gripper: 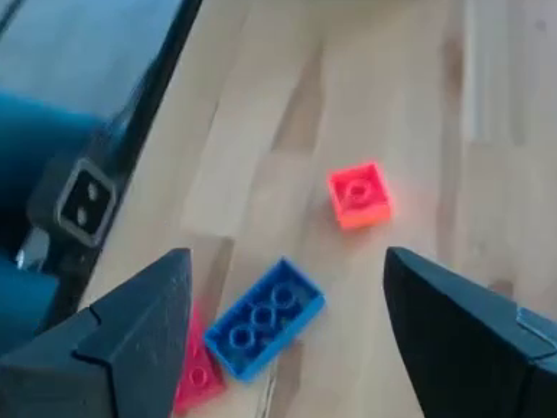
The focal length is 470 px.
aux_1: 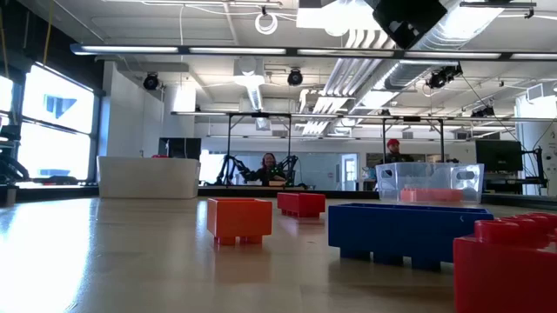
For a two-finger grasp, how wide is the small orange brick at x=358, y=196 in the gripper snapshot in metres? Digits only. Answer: 0.03
